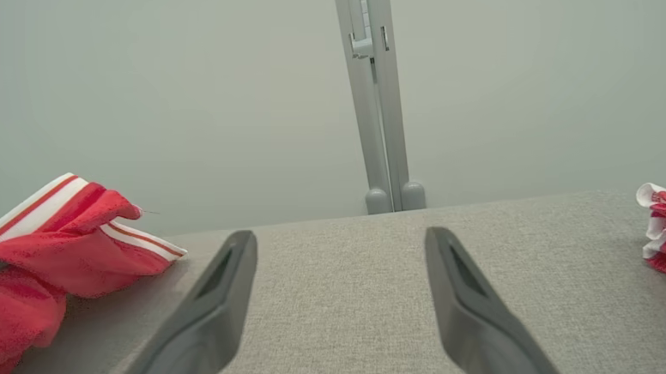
- Depth of the wrists near <188, 364> from the viewer?
[A] 9.9 cm
[B] 7.0 cm
- B
- closer one? the pinched garment near <9, 277> / the grey post near <384, 73>
[A] the pinched garment
[B] the grey post
- A
- How far is the surface at <556, 190> from me, looking through this camera?
[A] 73.4 cm
[B] 42.0 cm
[C] 24.1 cm
[D] 128.1 cm
- A
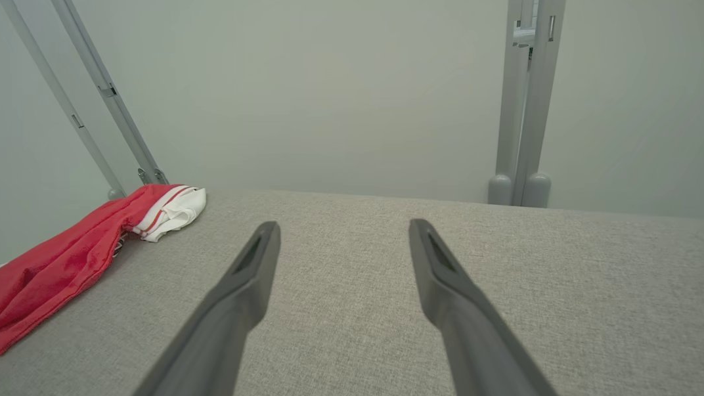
- Depth of the garment near <44, 271> from the viewer?
[A] 14.4 cm
[B] 29.8 cm
[C] 42.8 cm
[D] 20.7 cm
- B
- closer one? the surface at <598, 378> / the surface at <572, 239>
[A] the surface at <572, 239>
[B] the surface at <598, 378>
- B
- How far is the surface at <218, 245> from me, looking through this camera?
[A] 35.2 cm
[B] 173.4 cm
[C] 101.9 cm
[D] 59.9 cm
- A
